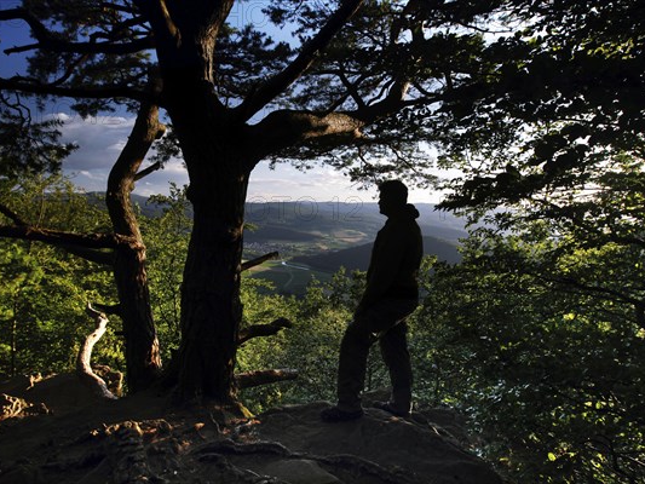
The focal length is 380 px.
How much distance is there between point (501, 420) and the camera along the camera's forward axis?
3040 millimetres

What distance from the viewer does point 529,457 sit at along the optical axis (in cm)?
280

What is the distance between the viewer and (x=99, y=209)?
22.2m

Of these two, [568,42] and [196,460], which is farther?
[196,460]

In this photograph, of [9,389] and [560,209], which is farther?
[9,389]

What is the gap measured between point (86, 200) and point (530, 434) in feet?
82.3

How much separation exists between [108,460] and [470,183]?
3667 mm

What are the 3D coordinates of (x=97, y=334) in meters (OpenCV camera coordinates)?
(-4.13, 1.70, 6.82)

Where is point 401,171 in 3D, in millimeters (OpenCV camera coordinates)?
(1901, -1715, 9153)

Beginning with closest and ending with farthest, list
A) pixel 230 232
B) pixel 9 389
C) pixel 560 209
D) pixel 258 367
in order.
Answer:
pixel 560 209, pixel 230 232, pixel 9 389, pixel 258 367

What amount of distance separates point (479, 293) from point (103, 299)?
1948 cm

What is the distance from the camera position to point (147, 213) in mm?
23088

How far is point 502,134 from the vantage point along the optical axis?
3.43 m

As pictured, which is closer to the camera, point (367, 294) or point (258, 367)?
point (367, 294)

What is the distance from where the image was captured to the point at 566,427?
284cm

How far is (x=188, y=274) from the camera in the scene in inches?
189

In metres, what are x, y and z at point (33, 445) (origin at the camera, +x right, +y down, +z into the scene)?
(-2.97, 2.09, 3.81)

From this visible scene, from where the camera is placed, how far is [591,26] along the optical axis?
2.40 meters

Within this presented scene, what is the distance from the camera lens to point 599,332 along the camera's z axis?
3.38 meters

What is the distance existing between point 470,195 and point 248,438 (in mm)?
3161

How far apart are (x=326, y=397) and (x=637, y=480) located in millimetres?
18690

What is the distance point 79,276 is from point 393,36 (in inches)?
710

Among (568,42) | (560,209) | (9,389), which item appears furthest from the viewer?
(9,389)
